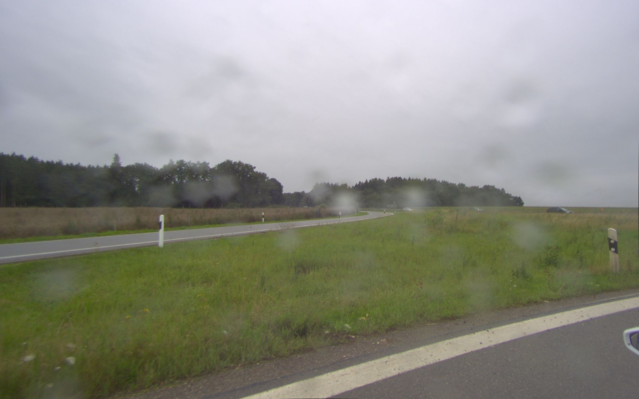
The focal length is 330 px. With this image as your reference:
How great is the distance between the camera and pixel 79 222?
19.5 meters

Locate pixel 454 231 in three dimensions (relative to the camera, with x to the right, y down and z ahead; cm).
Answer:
(516, 111, 1274)

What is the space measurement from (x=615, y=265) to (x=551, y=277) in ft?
5.41

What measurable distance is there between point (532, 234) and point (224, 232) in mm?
11923

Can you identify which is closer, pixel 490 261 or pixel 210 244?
pixel 490 261

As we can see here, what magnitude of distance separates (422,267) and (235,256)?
4.83 metres

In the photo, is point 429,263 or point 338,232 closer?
point 429,263

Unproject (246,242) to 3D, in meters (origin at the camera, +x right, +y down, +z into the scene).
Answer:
(-2.61, 1.37, 11.35)

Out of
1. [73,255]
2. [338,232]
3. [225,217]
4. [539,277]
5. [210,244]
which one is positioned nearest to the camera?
[539,277]

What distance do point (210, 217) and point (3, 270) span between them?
2169cm

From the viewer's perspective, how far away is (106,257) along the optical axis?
8.23m

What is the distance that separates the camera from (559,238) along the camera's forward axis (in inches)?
430

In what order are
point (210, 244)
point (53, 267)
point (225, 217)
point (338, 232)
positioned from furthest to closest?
point (225, 217) > point (338, 232) > point (210, 244) > point (53, 267)

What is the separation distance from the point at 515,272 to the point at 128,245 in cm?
1009

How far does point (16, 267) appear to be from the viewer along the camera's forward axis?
22.7 feet

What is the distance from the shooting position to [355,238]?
34.6ft

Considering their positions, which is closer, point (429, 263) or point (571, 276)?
point (571, 276)

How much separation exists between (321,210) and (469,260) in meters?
42.4

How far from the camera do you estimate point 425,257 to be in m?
8.54

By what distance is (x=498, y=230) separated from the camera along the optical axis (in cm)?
1250

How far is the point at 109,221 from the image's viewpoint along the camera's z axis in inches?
817

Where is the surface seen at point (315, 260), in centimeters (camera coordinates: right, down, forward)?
(-16, 135, 788)

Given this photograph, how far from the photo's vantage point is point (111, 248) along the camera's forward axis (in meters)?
8.94
